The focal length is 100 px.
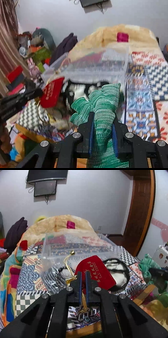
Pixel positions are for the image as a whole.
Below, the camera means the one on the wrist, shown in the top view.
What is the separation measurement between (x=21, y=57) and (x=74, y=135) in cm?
210.7

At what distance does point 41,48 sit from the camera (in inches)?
65.59

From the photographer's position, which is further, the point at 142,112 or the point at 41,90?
the point at 41,90

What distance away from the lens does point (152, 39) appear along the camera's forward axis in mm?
596

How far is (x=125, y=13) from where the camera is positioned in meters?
1.141

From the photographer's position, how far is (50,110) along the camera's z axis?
0.221 meters

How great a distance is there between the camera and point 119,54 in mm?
504

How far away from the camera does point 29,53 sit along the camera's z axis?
1539 mm

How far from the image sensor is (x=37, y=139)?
0.227 m

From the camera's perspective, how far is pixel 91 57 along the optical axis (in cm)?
52.3

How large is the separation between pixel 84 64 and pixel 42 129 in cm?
31.8

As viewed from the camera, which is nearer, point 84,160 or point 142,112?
point 84,160

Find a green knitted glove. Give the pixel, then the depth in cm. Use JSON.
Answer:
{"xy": [102, 111], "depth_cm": 10.1}

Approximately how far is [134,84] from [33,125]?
1.038 feet

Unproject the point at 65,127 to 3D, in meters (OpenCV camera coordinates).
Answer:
(-0.042, 0.093, 0.215)

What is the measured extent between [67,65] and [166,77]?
368mm

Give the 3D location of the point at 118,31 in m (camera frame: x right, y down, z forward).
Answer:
(0.245, -0.402, 0.686)

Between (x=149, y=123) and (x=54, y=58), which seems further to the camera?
(x=54, y=58)
